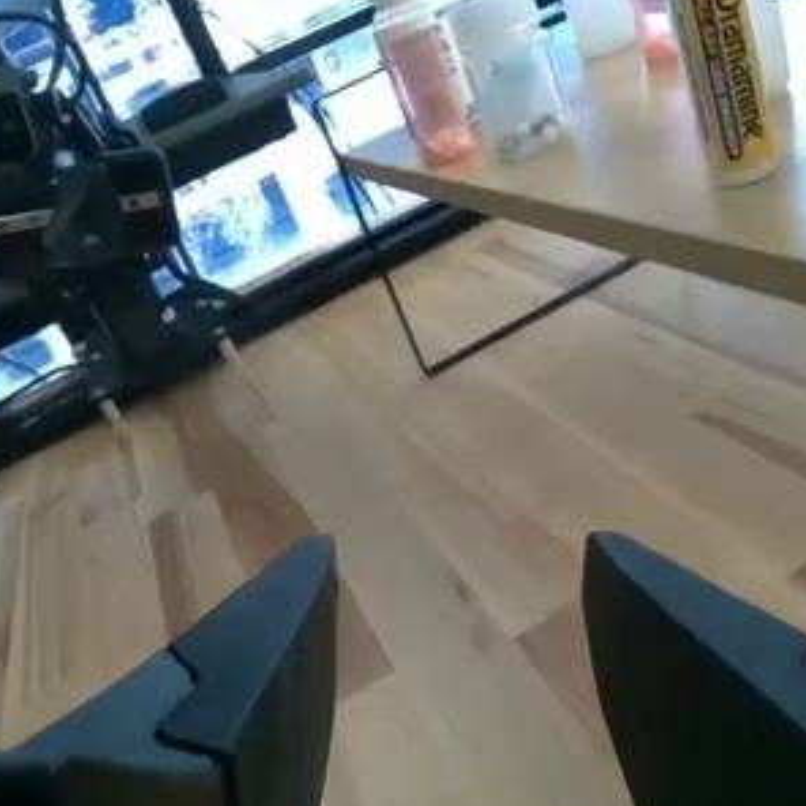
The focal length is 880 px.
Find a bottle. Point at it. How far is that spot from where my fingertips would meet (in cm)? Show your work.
Where the fingertips would meet: at (477, 569), depth ≈ 10.9 cm
Bottle: at (703, 6), depth ≈ 21.7 cm
Forward = object depth - fingertip depth = 21.7 - 10.9 = 10.8 cm
Right of the fingertips ≈ 6.7 cm
Down from the fingertips ≈ -12.1 cm
Straight-line distance = √(forward² + right² + down²) = √(10.8² + 6.7² + (-12.1)²) = 17.5 cm
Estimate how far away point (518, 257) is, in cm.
67.2
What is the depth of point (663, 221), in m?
0.237
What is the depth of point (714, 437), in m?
0.396
